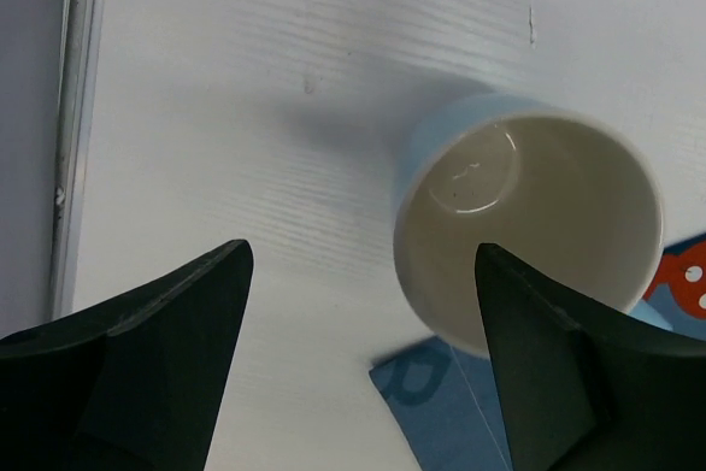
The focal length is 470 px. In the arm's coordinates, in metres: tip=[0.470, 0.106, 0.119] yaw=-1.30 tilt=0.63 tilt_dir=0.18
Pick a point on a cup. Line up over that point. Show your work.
Cup: at (523, 175)
Spot straight below the gripper: (359, 183)
Gap right in the picture ≈ 0.079 m
Gap up in the picture ≈ 0.006 m
Picture right, in the arm's axes = (cos(yaw), sin(yaw)) = (cos(-1.30), sin(-1.30)) = (0.267, -0.964)
Picture up, in the arm's axes = (-sin(yaw), cos(yaw)) = (0.964, 0.267)
Move = gap right × picture right + gap up × picture up = 0.079 × (0.267, -0.964) + 0.006 × (0.964, 0.267) = (0.027, -0.075) m
Goal = tip + move = (0.470, 0.106) + (0.027, -0.075) = (0.497, 0.031) m
Distance to move = √(0.027² + (-0.075)²) = 0.080 m
Lined up before the move (within 0.02 m)? 0.080 ≥ 0.02, so no
